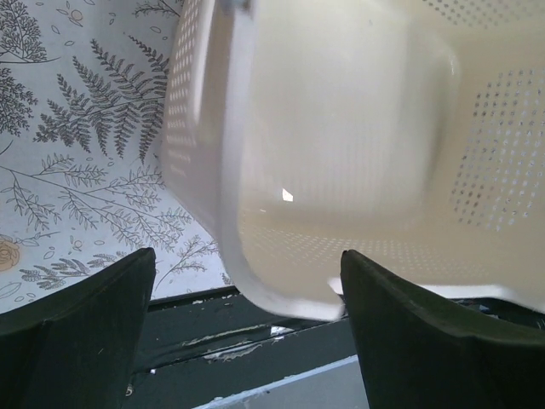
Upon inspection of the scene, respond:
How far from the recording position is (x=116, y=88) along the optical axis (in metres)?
0.290

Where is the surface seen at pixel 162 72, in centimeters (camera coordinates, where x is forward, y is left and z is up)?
(30.4, 9.3, 11.2)

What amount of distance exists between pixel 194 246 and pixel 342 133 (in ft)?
0.613

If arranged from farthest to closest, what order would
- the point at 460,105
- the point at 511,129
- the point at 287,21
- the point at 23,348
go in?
the point at 460,105
the point at 511,129
the point at 287,21
the point at 23,348

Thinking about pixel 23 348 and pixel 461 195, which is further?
pixel 461 195

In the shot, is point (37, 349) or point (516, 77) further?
point (516, 77)

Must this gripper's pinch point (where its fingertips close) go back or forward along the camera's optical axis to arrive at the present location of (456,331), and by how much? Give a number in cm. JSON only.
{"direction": "back", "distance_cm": 7.8}

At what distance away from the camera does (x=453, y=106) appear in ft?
1.324

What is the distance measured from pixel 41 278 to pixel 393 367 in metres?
0.295

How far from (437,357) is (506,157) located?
1.188 feet

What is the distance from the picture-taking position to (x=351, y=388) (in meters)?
0.486

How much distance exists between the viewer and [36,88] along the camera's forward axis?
26.4cm

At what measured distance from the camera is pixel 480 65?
14.37 inches

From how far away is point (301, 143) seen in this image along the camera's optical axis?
1.180 ft

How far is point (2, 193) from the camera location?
0.266 meters

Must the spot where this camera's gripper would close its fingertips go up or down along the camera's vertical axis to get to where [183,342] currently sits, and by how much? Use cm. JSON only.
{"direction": "down", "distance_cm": 11.8}

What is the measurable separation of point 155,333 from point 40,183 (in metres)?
0.171

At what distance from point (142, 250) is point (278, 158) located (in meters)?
0.228

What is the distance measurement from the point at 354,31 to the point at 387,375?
0.338 metres

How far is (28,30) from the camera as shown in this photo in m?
0.255

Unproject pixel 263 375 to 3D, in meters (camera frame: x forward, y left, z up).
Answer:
(0.412, 0.010, -0.194)

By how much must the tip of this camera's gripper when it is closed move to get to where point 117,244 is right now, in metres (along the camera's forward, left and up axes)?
(0.165, 0.126, -0.014)

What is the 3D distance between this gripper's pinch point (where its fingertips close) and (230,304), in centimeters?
24.6

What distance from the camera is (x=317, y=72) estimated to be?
352 millimetres

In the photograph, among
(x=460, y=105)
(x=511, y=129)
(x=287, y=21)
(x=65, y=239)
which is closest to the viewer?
(x=65, y=239)

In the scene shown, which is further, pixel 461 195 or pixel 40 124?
pixel 461 195

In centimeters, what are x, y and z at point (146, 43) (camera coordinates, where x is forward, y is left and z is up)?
(29.4, 10.3, 13.2)
